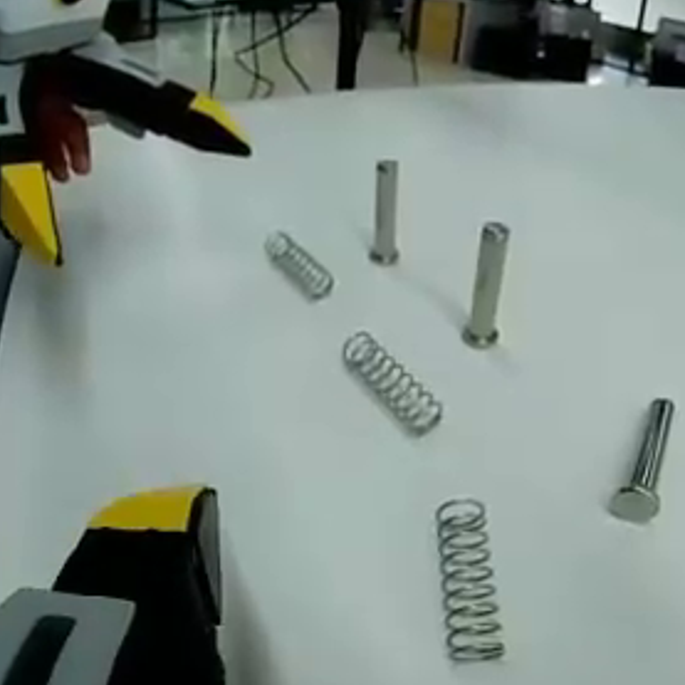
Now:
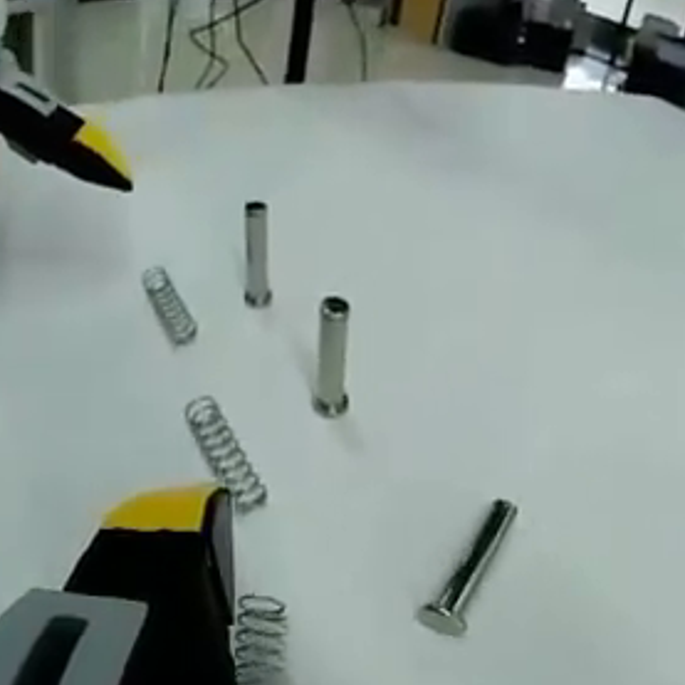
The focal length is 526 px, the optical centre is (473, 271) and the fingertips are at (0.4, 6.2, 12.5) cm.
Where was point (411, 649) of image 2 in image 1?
[606, 537]
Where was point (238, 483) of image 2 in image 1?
[414, 405]
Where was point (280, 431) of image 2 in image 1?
[441, 360]
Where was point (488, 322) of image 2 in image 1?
[599, 269]
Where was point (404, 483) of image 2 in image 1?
[566, 395]
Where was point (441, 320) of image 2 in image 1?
[557, 268]
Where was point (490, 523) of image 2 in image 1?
[654, 419]
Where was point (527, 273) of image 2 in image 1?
[621, 230]
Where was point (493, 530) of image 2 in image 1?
[657, 423]
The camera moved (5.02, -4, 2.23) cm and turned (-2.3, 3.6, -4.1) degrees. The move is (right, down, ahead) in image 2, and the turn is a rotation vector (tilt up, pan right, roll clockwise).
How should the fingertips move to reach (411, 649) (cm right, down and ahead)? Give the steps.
Match in image 1: (606, 537)
Lens distortion: too large to triangulate
Depth by eye: about 14.2 cm
Right of the camera: about -2.1 cm
Down from the camera: about 12.7 cm
Offset = (right, down, depth) - fingertips = (-2.1, 12.7, 14.2) - (0.4, 6.2, 12.5) = (-2.5, 6.5, 1.7) cm
If I closed now, would that point be between the fingertips? no
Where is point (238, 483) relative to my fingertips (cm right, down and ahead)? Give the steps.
Match in image 1: (414, 405)
Lens distortion: too large to triangulate
Depth by eye: about 17.7 cm
Right of the camera: about -9.1 cm
Down from the camera: about 8.2 cm
Offset = (right, down, depth) - fingertips = (-9.1, 8.2, 17.7) - (0.4, 6.2, 12.5) = (-9.5, 2.0, 5.2) cm
If I closed now, would that point be between the fingertips? no
